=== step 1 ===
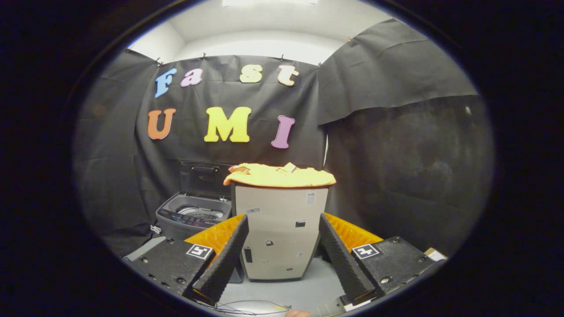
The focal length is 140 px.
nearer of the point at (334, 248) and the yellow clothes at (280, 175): the point at (334, 248)
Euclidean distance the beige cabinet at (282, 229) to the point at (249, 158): 71.4 cm
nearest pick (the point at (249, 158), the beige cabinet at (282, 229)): the beige cabinet at (282, 229)
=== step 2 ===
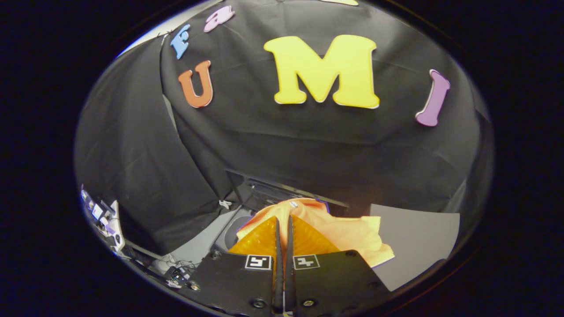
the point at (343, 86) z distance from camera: 37.0 cm
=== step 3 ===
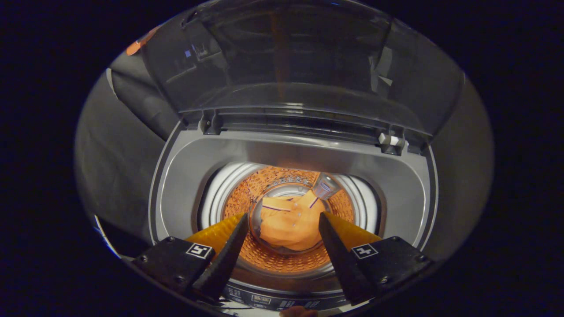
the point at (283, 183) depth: 21.2 cm
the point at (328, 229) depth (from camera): 11.2 cm
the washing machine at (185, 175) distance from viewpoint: 17.0 cm
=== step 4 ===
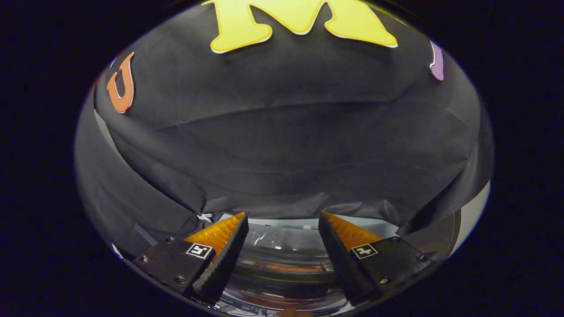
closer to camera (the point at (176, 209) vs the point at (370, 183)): the point at (370, 183)
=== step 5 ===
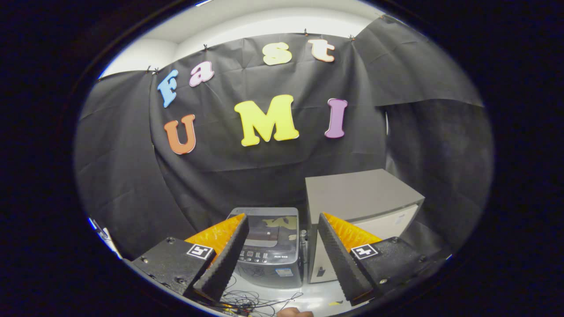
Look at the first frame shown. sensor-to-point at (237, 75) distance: 93.6 cm
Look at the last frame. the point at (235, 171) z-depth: 93.0 cm
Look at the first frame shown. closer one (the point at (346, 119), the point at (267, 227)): the point at (267, 227)
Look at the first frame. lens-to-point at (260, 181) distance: 48.2 cm
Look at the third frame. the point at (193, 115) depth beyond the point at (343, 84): 6.5 cm
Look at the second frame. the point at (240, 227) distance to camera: 47.5 cm
